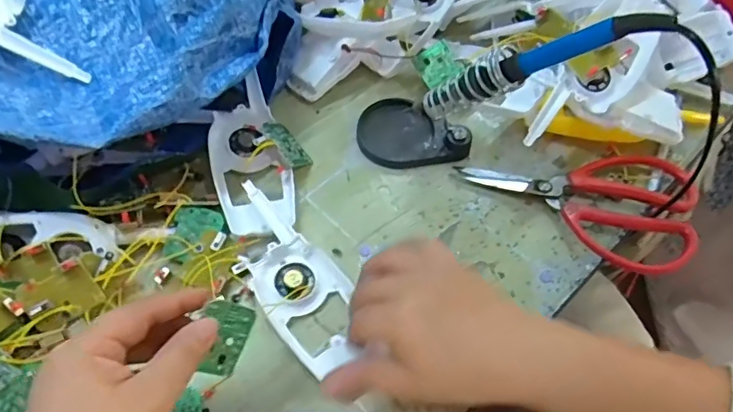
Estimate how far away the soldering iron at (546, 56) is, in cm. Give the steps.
Edges: (425, 95), (708, 47)
Physical size across the line of sight ≈ 17.8 cm
Size in the image = √((708 − 425)² + (95 − 47)²) = 287 px
Focal length ≈ 540 px
Depth = focal length × physical size / size in the image = 540 × 17.8 / 287 = 33.5 cm
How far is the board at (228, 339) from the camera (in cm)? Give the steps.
Edges: (232, 301), (216, 375)
Physical size across the line of sight ≈ 4.3 cm
Size in the image = √((232 − 216)² + (375 − 301)²) = 76 px
Depth = focal length × physical size / size in the image = 540 × 4.3 / 76 = 30.6 cm
